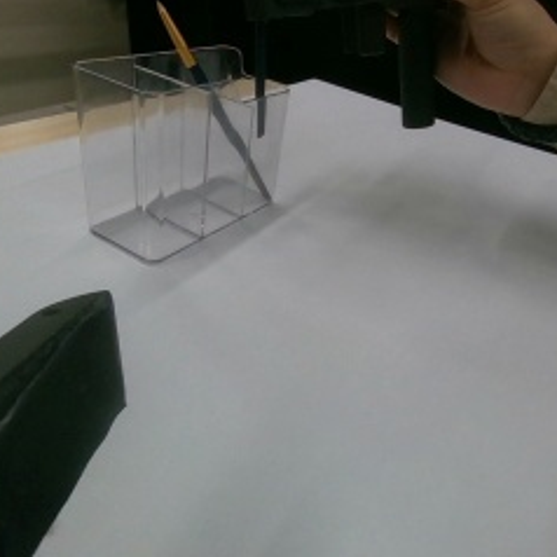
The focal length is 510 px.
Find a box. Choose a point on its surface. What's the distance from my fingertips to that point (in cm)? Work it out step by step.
Where the fingertips would meet: at (355, 310), depth ≈ 11.4 cm
Box: at (167, 172), depth ≈ 27.6 cm
Ahead = object depth - fingertip depth = 27.6 - 11.4 = 16.2 cm
Right of the fingertips ≈ -8.8 cm
Down from the fingertips ≈ -6.4 cm
Total distance = √(ahead² + right² + down²) = √(16.2² + (-8.8)² + (-6.4)²) = 19.5 cm
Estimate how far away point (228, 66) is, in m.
0.353
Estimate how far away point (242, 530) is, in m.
0.179
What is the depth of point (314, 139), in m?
0.523
